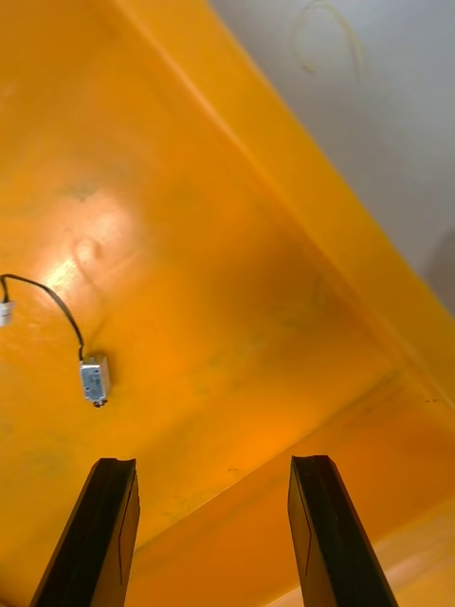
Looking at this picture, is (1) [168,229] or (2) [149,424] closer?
(1) [168,229]

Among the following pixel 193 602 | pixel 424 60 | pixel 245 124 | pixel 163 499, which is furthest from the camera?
pixel 163 499

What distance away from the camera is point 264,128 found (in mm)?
92

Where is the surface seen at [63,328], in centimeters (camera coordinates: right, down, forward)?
(-7.6, 1.7, 18.3)

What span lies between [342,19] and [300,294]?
0.11 m

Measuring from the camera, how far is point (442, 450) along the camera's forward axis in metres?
0.15

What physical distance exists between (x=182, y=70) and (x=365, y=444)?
6.74 inches

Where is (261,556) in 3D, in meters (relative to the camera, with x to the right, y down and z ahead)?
(0.020, 0.122, 0.172)

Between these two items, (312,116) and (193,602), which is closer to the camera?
(312,116)

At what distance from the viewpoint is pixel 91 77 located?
5.75 inches

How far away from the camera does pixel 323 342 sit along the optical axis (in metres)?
0.18

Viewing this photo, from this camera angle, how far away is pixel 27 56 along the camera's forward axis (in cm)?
14.4

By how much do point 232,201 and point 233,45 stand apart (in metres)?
0.08

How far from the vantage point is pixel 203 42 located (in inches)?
3.40

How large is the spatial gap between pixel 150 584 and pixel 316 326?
0.17m

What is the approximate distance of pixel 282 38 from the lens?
0.14 metres

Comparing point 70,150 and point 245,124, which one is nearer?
point 245,124

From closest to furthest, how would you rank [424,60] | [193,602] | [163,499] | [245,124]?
[245,124] → [424,60] → [193,602] → [163,499]

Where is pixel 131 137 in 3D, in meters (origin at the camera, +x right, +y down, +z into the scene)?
(-0.036, -0.065, 0.154)

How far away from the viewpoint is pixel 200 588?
183 mm

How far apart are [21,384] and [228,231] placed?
0.13 metres

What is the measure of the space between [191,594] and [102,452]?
0.273 ft

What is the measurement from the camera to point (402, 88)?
0.487 feet
